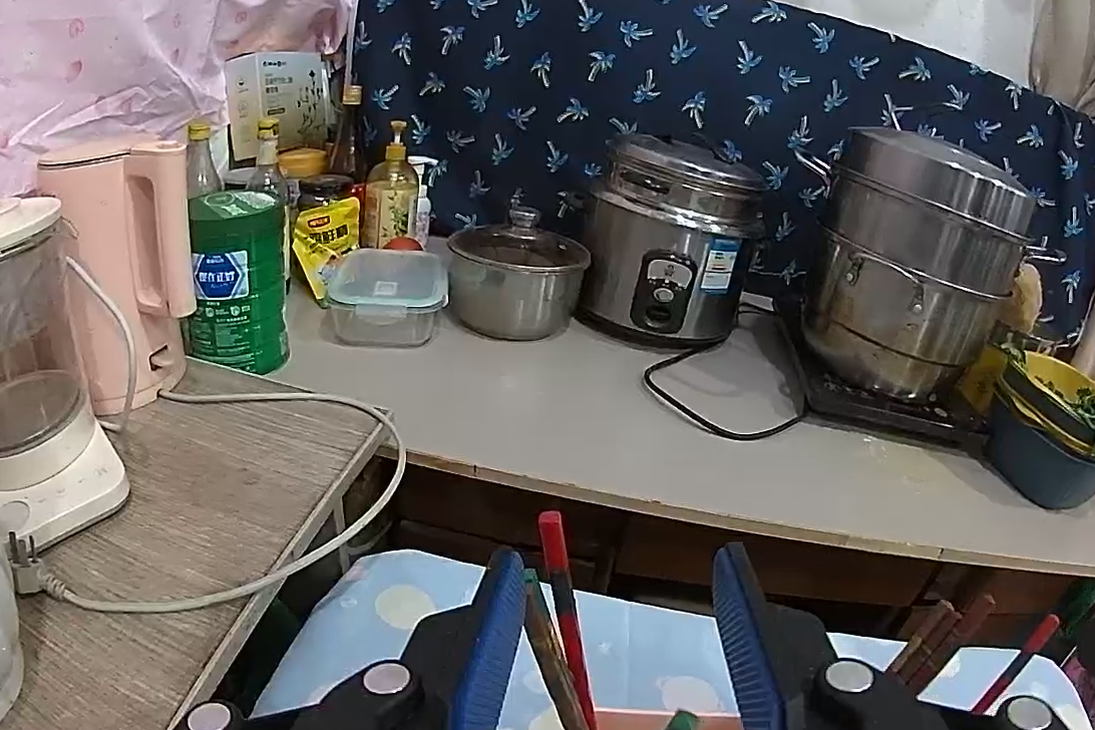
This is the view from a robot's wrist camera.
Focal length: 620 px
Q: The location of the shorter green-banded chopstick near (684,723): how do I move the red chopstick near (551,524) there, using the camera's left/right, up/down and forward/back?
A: 0.040 m to the right, 0.042 m down and 0.059 m back.
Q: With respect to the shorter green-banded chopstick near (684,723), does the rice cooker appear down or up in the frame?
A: Up.
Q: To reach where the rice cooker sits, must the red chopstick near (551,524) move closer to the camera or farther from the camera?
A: Farther.
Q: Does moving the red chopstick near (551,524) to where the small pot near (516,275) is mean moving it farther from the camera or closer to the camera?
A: Farther.
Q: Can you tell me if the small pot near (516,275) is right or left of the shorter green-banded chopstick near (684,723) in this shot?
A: Left.
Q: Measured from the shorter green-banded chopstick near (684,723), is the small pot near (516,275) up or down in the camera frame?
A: Up.
